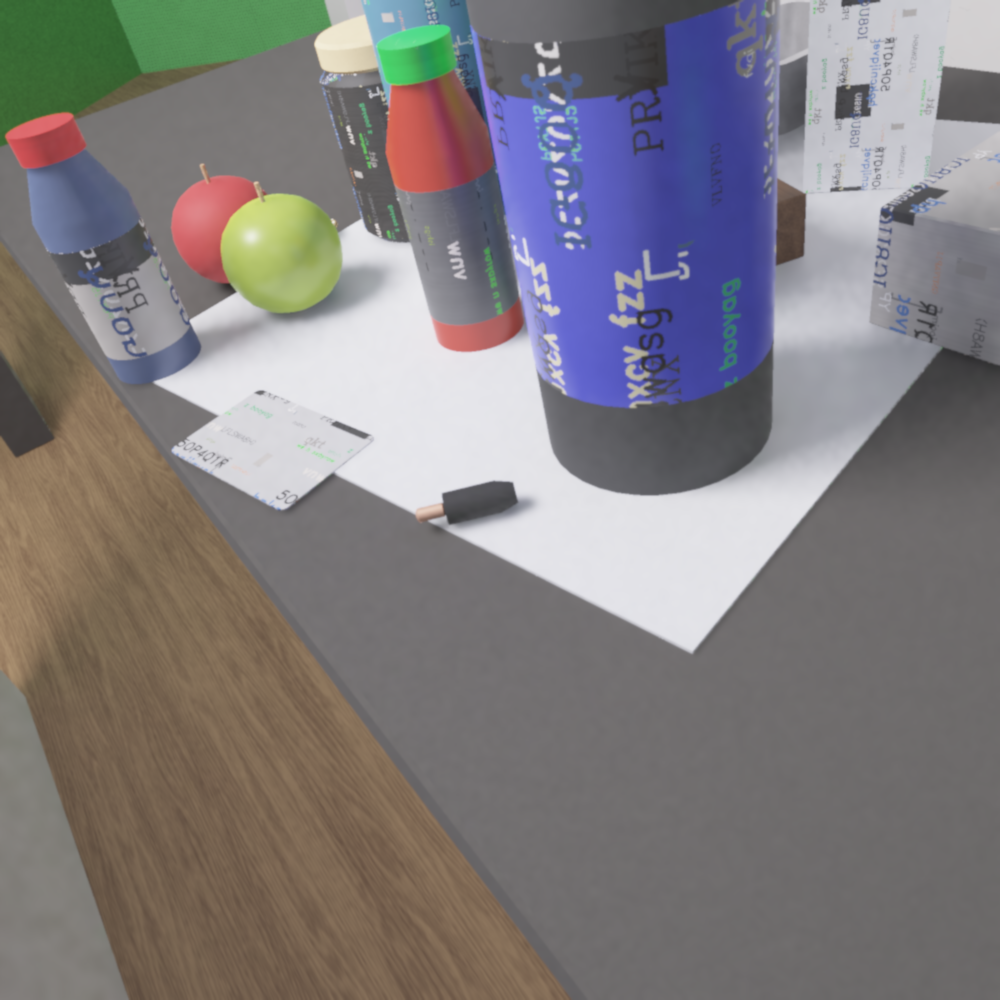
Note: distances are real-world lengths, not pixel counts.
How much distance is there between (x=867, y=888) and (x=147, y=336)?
39.5cm

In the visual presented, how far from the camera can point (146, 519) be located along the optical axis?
147.5 cm

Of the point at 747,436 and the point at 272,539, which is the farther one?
the point at 272,539

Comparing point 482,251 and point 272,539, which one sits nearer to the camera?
point 272,539

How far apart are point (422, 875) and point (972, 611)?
779mm

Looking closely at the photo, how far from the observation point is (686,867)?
218 millimetres

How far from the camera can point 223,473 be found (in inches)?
15.00

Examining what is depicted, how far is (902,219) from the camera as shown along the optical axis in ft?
1.11

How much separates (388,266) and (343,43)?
0.12m

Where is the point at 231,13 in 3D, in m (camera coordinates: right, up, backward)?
(-1.182, 2.142, -3.859)

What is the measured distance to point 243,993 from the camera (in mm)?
858

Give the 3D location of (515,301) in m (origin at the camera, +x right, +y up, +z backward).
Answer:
(0.007, 0.094, -0.417)

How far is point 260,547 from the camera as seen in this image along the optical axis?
342 millimetres

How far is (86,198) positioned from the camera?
0.40m

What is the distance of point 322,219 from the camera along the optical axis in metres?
0.46

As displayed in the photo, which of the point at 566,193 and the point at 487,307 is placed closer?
the point at 566,193

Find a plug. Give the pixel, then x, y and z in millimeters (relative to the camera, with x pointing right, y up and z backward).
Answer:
[471, 502], at (-10, -1, -321)

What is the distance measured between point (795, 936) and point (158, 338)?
389 millimetres
